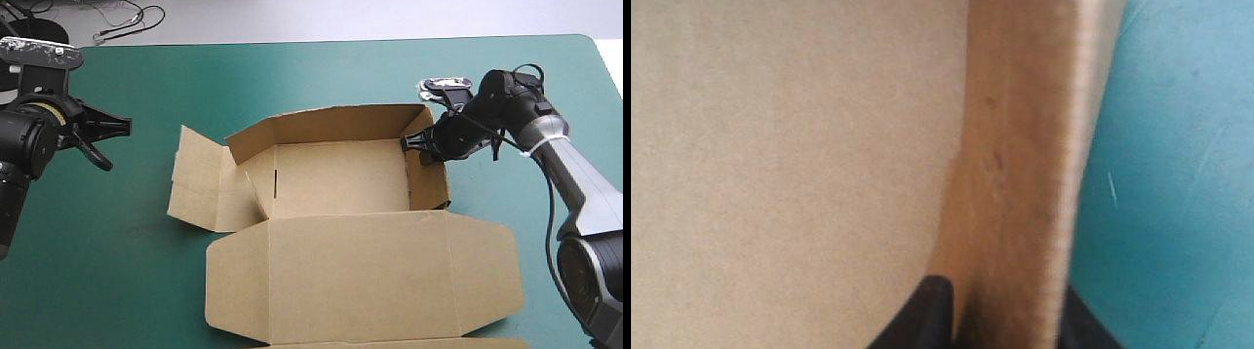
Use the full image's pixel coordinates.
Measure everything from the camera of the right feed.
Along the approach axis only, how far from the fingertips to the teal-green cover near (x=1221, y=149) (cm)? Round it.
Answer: Approx. 6 cm
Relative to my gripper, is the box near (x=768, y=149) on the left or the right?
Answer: Left
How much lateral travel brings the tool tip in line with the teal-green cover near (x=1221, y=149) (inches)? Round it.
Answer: Right 3 in
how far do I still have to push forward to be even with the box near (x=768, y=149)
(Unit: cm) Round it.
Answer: Approx. 8 cm
